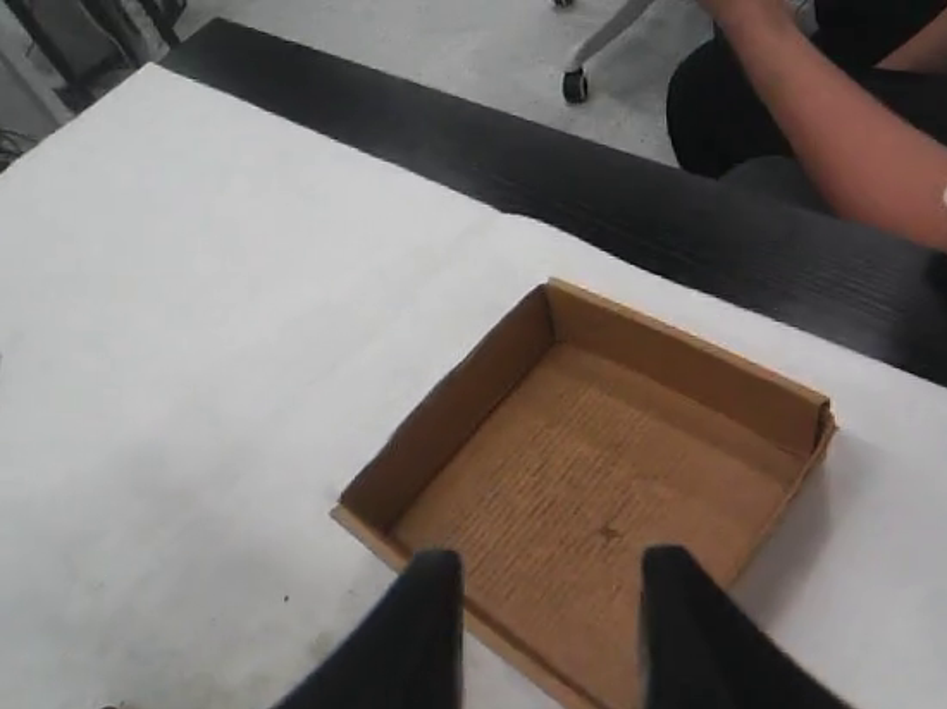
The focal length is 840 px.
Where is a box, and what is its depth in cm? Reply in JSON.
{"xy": [457, 412], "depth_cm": 40.5}
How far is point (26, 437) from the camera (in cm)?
48.6
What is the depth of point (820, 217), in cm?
44.7
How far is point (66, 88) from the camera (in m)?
1.97
